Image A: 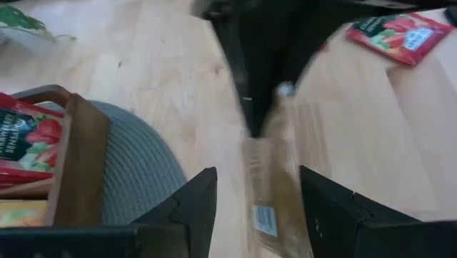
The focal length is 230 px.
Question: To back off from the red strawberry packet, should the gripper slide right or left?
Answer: Right

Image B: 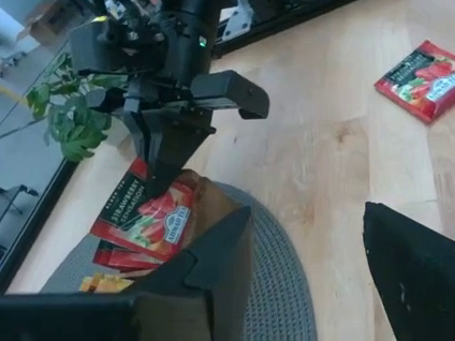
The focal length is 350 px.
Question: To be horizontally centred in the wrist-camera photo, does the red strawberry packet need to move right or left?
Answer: Left

